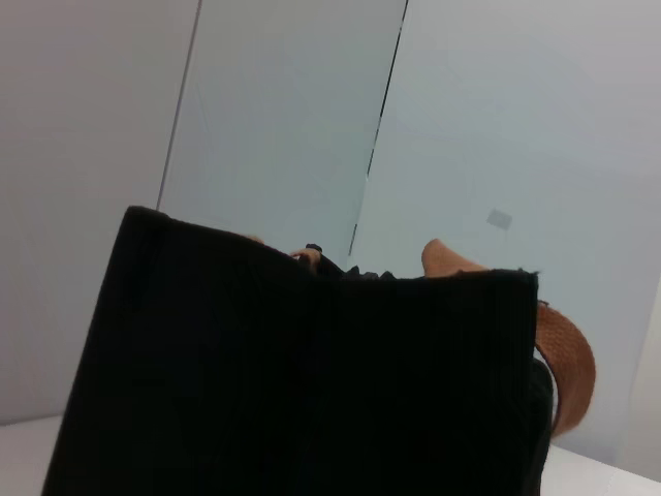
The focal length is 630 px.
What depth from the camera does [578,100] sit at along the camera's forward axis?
830mm

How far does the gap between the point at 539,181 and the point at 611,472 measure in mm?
368

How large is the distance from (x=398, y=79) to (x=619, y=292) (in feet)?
1.373

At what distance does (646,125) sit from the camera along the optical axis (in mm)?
801

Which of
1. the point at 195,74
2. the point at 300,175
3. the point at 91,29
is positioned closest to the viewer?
the point at 91,29

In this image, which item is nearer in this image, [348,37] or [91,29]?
[91,29]

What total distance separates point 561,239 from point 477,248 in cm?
10.7

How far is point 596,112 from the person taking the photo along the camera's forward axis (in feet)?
2.696

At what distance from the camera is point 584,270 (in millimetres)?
819

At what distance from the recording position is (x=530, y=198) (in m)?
0.846

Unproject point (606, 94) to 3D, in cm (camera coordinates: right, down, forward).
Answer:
(36.4, -20.1, 81.8)

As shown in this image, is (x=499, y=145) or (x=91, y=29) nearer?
(x=91, y=29)

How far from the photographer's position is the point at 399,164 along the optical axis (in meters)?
0.913

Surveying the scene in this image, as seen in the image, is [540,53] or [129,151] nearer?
[129,151]

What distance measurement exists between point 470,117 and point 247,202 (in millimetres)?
366

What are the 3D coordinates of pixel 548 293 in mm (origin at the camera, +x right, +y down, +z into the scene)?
(296, 57, 834)

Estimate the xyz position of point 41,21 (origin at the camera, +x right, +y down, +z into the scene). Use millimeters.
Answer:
(-193, -157, 435)

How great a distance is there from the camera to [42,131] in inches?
17.93

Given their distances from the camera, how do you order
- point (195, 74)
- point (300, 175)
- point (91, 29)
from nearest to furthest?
1. point (91, 29)
2. point (195, 74)
3. point (300, 175)

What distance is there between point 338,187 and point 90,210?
0.421 metres

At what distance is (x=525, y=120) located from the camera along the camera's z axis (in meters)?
0.852

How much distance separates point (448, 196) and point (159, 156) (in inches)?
18.02

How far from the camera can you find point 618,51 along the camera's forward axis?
81.5 cm
